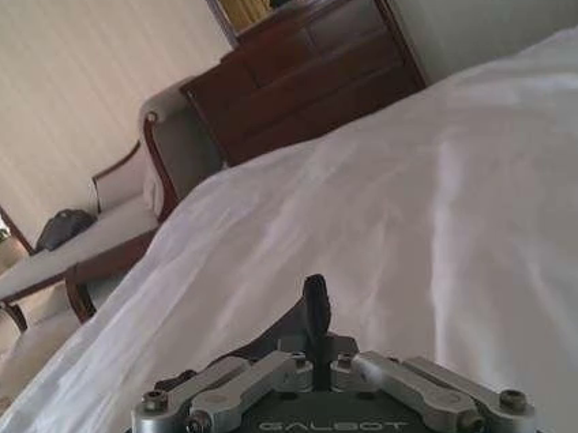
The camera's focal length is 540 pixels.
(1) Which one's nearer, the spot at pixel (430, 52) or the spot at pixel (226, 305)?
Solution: The nearer one is the spot at pixel (226, 305).
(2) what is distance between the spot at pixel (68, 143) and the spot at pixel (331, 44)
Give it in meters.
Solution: About 2.10 m, straight-line.
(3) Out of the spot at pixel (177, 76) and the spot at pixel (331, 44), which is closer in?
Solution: The spot at pixel (331, 44) sits closer.
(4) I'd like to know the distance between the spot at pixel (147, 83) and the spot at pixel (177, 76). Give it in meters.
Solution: Estimated: 0.21 m.
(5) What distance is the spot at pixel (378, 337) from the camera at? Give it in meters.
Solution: 0.47 m or so.
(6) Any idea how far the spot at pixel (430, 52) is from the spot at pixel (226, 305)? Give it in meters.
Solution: Straight line: 2.64 m.
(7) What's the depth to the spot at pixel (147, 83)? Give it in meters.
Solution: Approximately 3.40 m.
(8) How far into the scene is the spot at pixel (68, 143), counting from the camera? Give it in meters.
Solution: Maybe 3.72 m.
